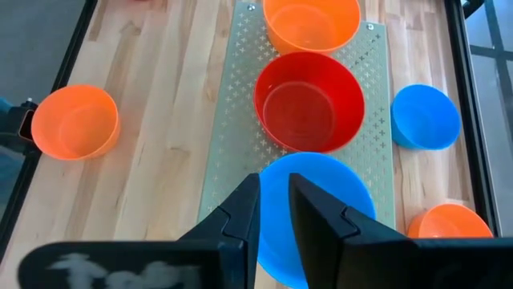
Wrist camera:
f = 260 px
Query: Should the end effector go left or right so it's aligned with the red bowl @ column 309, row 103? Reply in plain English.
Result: For alignment with the red bowl, the direction of travel is right.
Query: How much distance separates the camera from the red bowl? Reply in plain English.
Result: In this image, the depth of the red bowl is roughly 31.4 centimetres.
